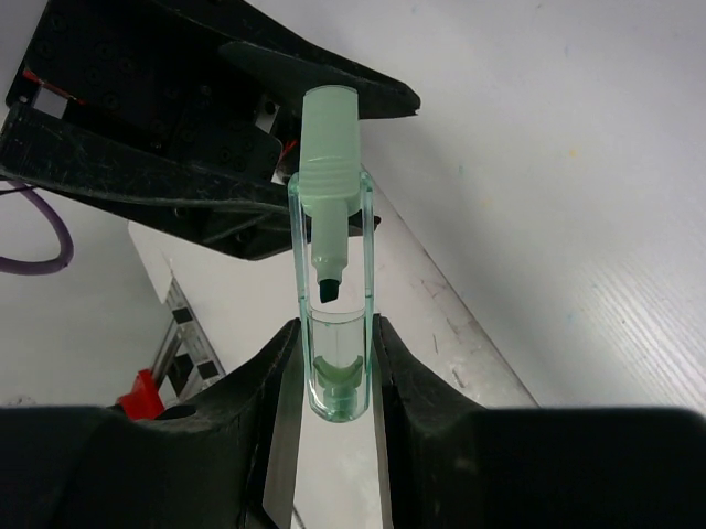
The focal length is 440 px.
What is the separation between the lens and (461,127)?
338 mm

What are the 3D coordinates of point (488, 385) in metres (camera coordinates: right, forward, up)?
(0.113, 0.370, -0.100)

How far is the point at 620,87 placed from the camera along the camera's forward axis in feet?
0.849

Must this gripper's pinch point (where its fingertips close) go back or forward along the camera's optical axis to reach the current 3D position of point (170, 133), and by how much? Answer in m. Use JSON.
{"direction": "forward", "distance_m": 0.024}

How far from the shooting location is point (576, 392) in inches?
12.50

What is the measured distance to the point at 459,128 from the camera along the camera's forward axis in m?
0.339

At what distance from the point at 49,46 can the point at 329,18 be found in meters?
0.323

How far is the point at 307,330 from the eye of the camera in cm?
14.2

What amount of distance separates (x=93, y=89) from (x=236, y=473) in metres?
0.152

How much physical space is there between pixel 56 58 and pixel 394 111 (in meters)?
0.117

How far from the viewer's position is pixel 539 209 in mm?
309

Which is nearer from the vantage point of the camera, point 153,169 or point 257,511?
point 257,511

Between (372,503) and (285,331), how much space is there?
1.513 ft

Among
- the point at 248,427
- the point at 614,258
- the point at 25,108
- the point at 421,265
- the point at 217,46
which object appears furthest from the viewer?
the point at 421,265

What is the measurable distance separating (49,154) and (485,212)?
28.2 centimetres

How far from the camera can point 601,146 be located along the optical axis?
27.2cm

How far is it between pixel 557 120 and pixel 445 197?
0.339 ft

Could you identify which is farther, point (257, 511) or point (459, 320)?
point (459, 320)

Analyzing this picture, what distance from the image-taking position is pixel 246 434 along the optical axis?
0.066 meters

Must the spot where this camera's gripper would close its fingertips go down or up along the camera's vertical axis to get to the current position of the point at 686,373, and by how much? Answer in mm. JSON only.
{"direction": "down", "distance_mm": 46}

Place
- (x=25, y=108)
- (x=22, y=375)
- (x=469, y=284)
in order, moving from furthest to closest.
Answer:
(x=22, y=375) > (x=469, y=284) > (x=25, y=108)

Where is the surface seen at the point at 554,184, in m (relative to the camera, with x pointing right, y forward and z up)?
(0.137, 0.298, 0.057)

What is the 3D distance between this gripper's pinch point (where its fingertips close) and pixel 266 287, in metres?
0.452

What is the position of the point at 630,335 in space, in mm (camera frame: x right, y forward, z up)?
(181, 284, -44)

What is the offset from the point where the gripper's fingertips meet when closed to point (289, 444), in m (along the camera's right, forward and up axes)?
(-0.011, -0.043, -0.024)

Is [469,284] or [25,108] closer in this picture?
[25,108]

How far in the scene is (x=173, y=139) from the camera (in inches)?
6.85
